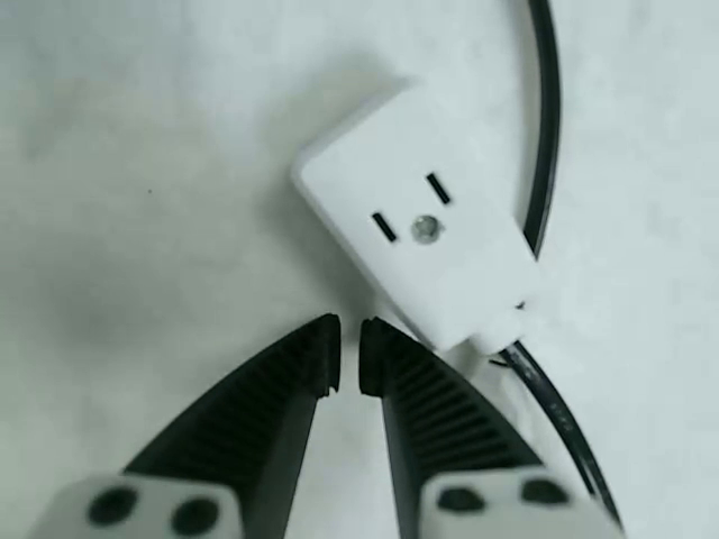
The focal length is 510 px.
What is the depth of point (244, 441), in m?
0.091
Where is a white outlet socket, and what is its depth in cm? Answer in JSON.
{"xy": [421, 236], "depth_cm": 11.3}
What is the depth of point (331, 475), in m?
0.150
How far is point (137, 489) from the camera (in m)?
0.074
